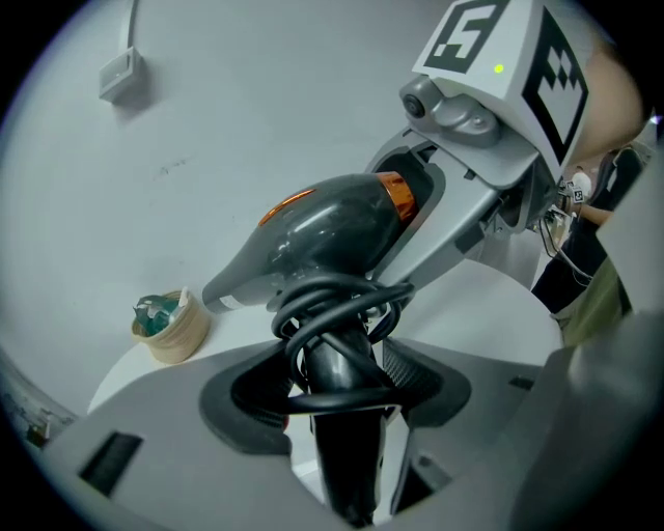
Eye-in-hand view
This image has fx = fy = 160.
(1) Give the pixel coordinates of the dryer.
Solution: [323, 233]
